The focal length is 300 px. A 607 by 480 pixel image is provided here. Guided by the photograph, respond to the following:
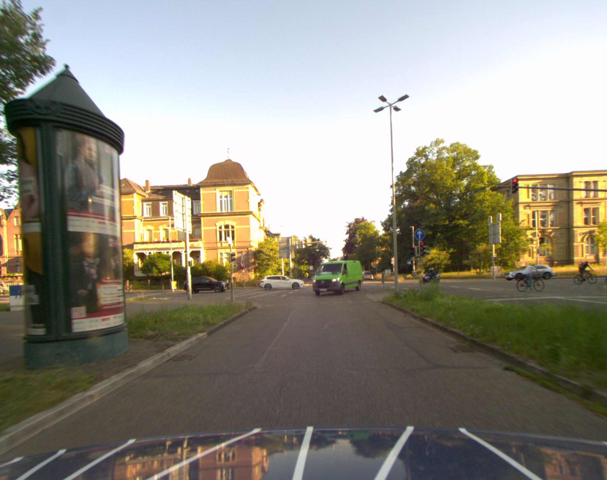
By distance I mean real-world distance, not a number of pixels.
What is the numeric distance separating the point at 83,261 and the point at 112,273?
60cm

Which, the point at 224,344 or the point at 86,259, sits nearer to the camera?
the point at 86,259

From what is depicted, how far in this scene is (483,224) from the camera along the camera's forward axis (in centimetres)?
4396

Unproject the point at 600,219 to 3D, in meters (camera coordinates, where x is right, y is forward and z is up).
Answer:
(48.20, 47.83, 3.13)

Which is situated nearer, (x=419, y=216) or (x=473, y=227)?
(x=473, y=227)

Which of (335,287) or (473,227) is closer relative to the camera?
(335,287)

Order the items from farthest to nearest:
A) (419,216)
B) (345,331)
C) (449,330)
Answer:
(419,216)
(345,331)
(449,330)

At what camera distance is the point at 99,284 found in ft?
17.5

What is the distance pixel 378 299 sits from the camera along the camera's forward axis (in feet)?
53.6

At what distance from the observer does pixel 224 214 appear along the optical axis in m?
44.4

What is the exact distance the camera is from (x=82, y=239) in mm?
5207

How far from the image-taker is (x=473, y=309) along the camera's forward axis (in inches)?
358

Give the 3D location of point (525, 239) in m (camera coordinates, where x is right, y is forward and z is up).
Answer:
(32.12, 42.51, -0.02)

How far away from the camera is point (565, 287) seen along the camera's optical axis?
67.6ft

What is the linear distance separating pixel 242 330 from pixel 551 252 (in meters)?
46.6

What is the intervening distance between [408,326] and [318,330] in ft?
9.11

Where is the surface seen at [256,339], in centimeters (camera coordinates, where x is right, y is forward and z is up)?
(-125, 760, -264)

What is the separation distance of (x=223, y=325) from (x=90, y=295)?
4738 millimetres

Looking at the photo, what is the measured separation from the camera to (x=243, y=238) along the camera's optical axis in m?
44.3

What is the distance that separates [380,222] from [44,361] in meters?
55.7

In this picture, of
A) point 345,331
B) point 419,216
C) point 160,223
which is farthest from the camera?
point 419,216

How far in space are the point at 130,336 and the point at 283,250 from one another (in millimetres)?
32770

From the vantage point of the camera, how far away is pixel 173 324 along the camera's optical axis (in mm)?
8765
